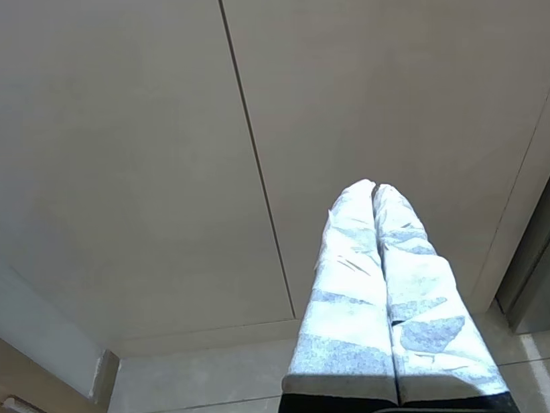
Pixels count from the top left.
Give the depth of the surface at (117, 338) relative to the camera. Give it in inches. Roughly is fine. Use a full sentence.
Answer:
The distance from the camera to the surface at (117, 338) is 48 inches.
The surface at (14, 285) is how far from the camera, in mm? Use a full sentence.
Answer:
The camera is separated from the surface at (14, 285) by 987 millimeters.
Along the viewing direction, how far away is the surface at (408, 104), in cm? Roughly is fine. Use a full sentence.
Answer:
The distance from the camera to the surface at (408, 104) is 65 centimeters.
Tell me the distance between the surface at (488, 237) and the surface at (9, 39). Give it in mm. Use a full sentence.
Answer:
The surface at (9, 39) lies at a distance from the surface at (488, 237) of about 884 millimeters.
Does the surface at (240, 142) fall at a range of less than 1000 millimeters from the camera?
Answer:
yes
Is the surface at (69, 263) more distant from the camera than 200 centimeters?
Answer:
no
